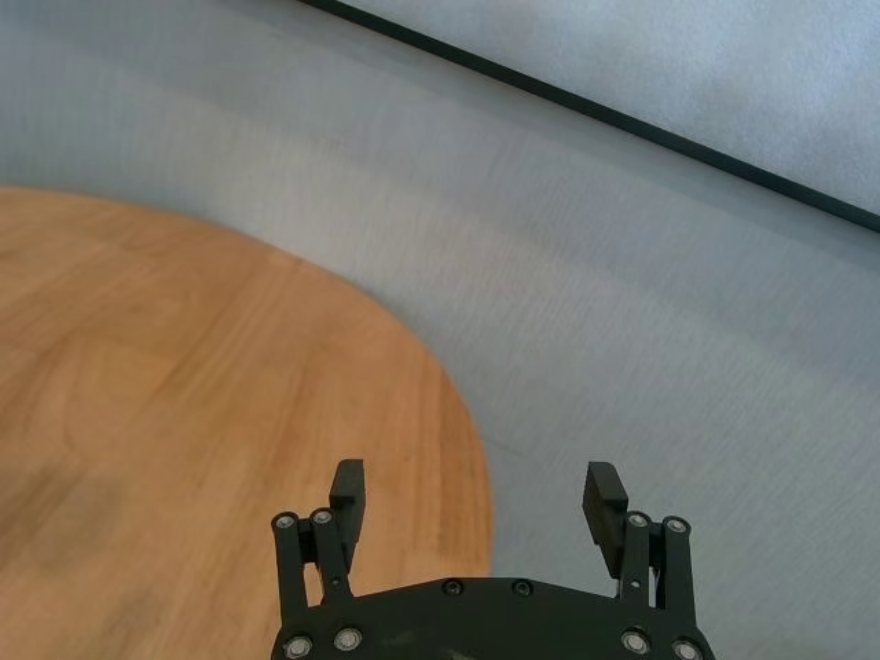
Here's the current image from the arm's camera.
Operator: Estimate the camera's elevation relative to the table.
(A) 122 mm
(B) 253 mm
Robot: (B) 253 mm
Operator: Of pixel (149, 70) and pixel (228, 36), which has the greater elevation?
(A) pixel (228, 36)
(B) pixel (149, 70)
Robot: (A) pixel (228, 36)
